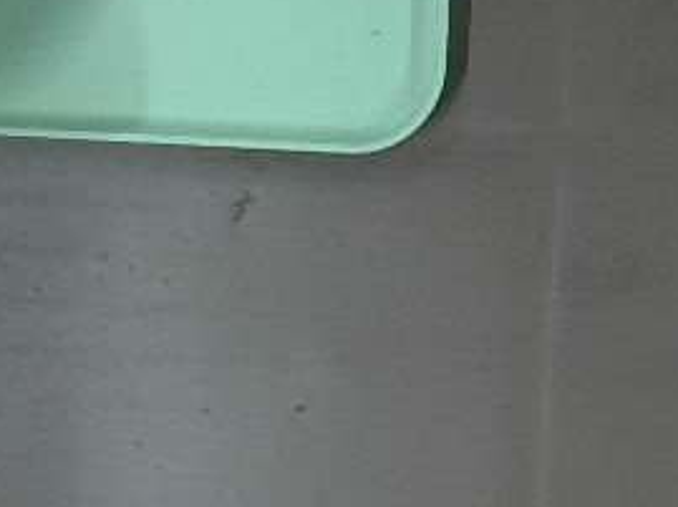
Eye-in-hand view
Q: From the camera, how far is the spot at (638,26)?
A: 17.2 inches from the camera.
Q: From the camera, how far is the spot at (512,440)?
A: 18.0 inches from the camera.
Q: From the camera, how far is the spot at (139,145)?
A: 18.4 inches from the camera.
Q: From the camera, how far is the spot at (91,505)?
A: 19.0 inches from the camera.
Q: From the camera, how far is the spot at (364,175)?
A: 18.0 inches from the camera.
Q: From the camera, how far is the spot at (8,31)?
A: 18.5 inches from the camera.
